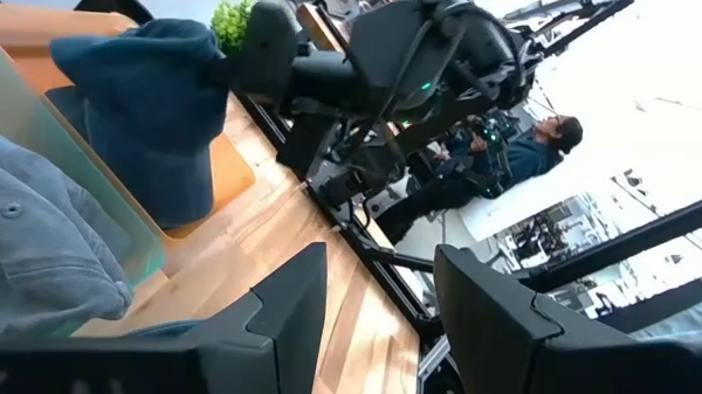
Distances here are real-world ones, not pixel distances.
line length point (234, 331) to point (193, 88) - 330 mm
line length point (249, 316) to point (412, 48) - 223 mm
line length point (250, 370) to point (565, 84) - 5421 mm
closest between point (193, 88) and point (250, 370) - point (250, 370)
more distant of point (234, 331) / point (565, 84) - point (565, 84)
